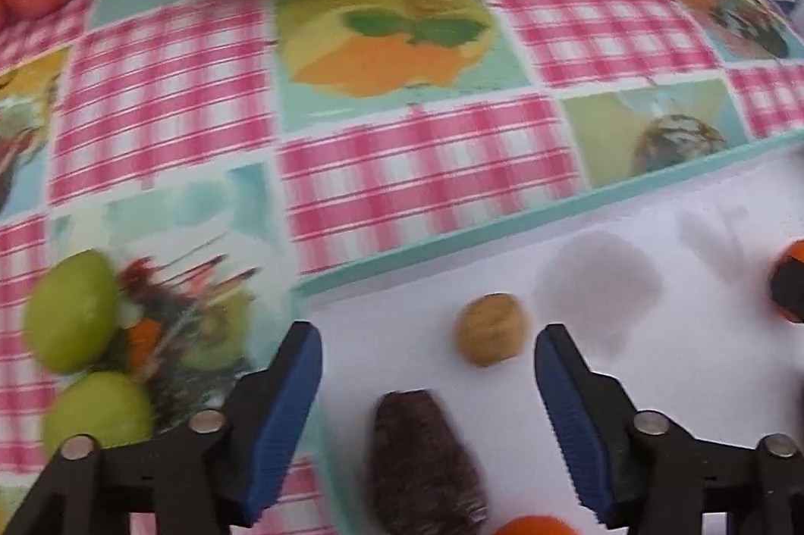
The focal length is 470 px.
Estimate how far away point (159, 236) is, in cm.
17.2
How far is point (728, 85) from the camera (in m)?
0.219
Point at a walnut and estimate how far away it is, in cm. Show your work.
Pixel: (491, 328)
Edges: (453, 345), (528, 315)
Size in the image = √((528 − 453)² + (345 − 315)²) = 81 px
Physical size ≈ 2.7 cm
Distance = focal length × physical size ÷ size in the image = 470 × 2.7 ÷ 81 = 15.7 cm
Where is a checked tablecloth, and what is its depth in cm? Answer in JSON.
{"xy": [173, 99], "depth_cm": 19.4}
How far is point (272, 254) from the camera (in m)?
0.175
